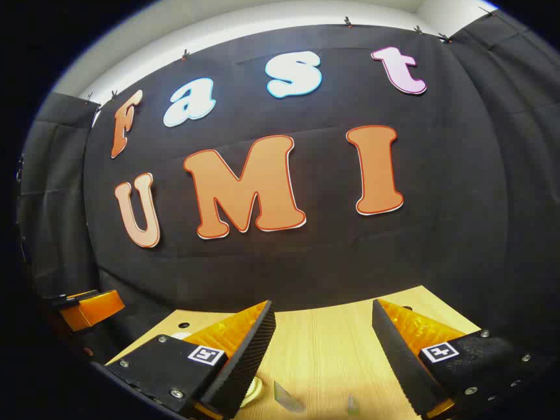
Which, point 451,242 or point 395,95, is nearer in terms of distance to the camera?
point 395,95

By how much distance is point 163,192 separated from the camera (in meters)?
0.65

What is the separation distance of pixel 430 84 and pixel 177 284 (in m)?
1.31

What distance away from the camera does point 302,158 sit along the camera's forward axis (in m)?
0.58

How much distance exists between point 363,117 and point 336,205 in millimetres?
321

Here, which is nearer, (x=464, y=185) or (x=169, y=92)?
(x=464, y=185)

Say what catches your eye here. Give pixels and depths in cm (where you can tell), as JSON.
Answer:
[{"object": "small skin care products", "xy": [289, 398]}, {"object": "desk", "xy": [323, 341], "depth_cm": 47.8}]

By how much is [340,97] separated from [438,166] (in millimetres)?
416

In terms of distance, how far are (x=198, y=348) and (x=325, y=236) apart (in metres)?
0.57

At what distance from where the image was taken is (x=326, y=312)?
0.63 m

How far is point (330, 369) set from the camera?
13.97 inches

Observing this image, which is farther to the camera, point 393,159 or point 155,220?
point 155,220

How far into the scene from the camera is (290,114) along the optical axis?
1.843ft

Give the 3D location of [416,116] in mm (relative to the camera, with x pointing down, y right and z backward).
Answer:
(-361, 432, -510)

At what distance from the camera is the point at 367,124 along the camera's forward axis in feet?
1.77

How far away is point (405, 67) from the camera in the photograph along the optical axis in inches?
18.67

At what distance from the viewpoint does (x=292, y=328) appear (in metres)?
0.59

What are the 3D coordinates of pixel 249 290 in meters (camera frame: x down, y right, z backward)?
(0.323, -0.118, -0.687)
